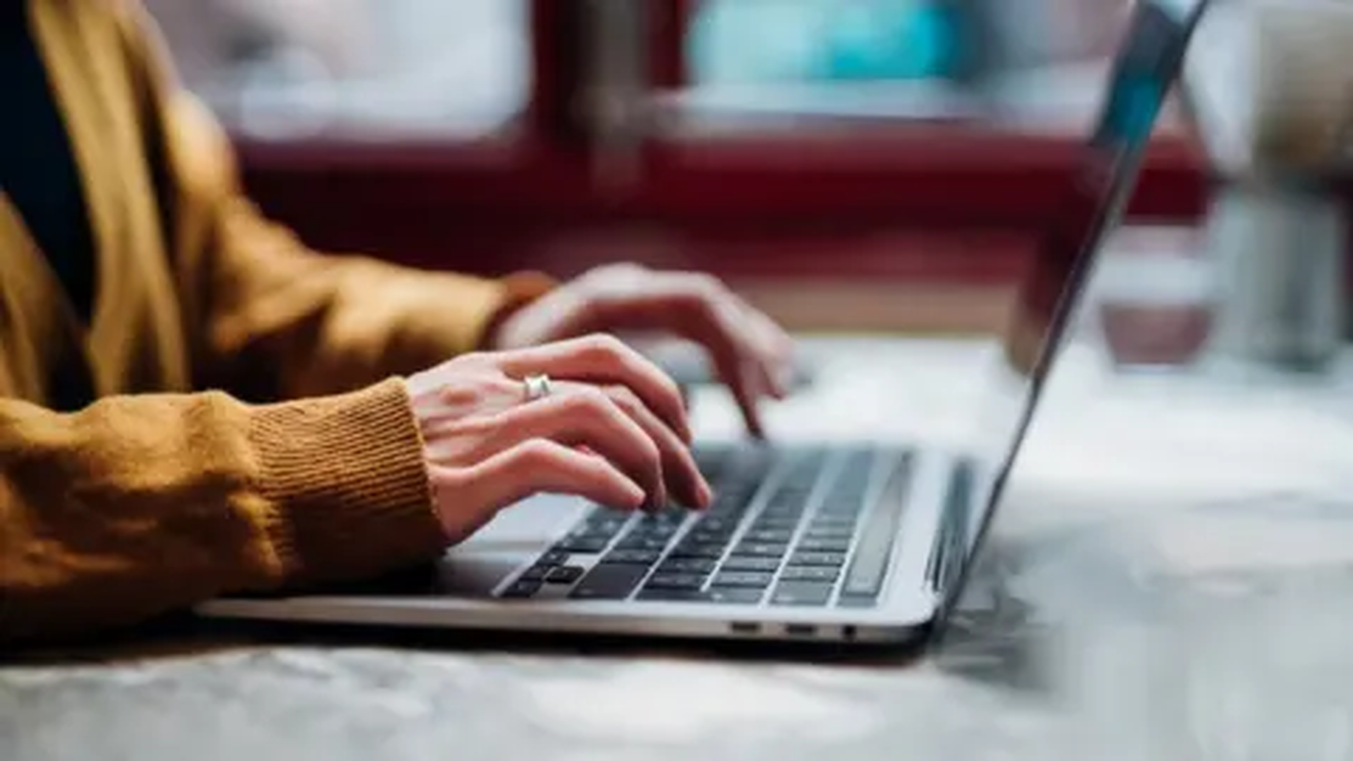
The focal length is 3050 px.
What depth would a depth sensor at the camera report for the laptop keyboard at [742, 536] (centimeters)? Tell me briefly. -> 90.2 cm, roughly.
For this image, determine the depth of the spot at [201, 474]. [centimeters] Tell me briefly. -> About 83.8 cm from the camera.
what depth is the spot at [85, 474] at
[centimeters] Tell me briefly. -> Approximately 84.0 cm.
How much distance lies between the laptop keyboard at [742, 536] and the spot at [452, 443], point to point (centimeters)? Tell me briefly. -> Best guess: 9.4 cm.
